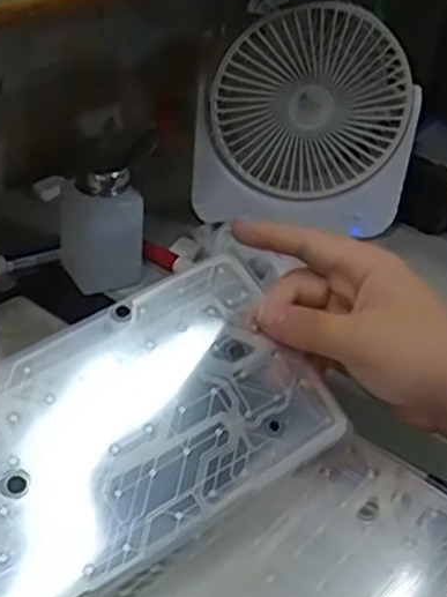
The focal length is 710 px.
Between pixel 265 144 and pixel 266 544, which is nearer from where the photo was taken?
pixel 266 544

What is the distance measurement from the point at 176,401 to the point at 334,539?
0.109 metres

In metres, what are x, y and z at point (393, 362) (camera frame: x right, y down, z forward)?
(0.083, 0.031, 0.348)

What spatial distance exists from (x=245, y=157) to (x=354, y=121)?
0.103 m

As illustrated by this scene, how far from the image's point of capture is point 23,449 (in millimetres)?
331

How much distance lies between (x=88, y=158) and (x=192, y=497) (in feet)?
1.656

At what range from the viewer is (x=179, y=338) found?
0.369 meters

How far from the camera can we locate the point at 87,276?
0.570m

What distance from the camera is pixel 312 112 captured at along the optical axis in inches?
24.10

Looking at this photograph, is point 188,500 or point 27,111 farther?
point 27,111

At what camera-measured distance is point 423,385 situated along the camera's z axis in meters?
0.352

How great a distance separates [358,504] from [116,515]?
13.2 cm

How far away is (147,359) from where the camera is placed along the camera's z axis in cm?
36.3

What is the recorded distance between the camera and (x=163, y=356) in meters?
0.364

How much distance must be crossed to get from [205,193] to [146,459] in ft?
1.184

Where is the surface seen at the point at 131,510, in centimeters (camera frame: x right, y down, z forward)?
(-4.3, 9.8, 32.5)

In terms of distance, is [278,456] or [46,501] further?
[278,456]

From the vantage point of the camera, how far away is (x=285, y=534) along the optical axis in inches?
14.40

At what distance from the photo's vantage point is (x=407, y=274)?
373 mm

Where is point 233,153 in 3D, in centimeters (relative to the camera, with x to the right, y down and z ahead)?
(0.9, -13.4, 65.9)

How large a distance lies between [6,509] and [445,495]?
0.726 ft

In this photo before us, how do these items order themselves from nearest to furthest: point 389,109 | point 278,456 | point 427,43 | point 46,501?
point 46,501, point 278,456, point 389,109, point 427,43

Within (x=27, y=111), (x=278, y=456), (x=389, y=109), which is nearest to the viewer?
(x=278, y=456)
